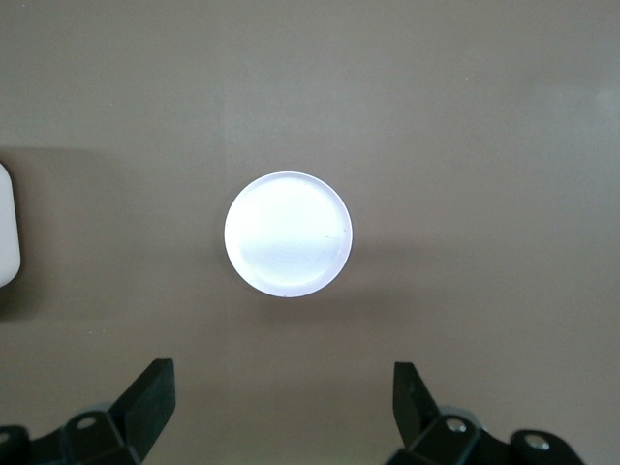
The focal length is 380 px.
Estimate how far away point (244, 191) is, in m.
0.53
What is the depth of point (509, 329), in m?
0.60
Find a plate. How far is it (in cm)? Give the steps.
Location: (287, 230)
Edge pixels: (225, 234), (352, 234)
Span in pixels = 352 - 225 = 127 px
True span ≈ 18.6 cm
Distance from the camera = focal length · true span / span in pixels = 380 · 18.6 / 127 = 55.7 cm
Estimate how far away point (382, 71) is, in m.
0.53
